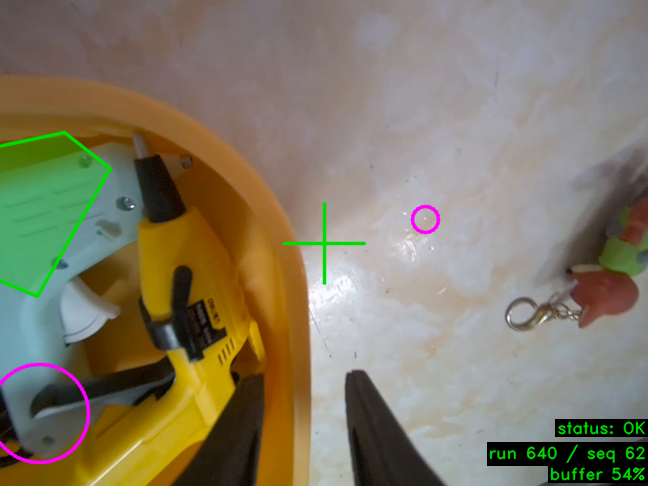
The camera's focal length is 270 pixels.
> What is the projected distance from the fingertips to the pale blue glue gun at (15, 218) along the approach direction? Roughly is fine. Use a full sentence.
The fingertips would draw even with the pale blue glue gun at (15, 218) after a forward move of 22 millimetres.
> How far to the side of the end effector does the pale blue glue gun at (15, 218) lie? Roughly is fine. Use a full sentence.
In the left-right direction, the pale blue glue gun at (15, 218) is displaced from the claw by 97 millimetres left.
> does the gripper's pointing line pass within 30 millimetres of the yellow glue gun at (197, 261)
No.
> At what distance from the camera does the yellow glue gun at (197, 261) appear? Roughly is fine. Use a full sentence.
The yellow glue gun at (197, 261) is at a depth of 106 millimetres.
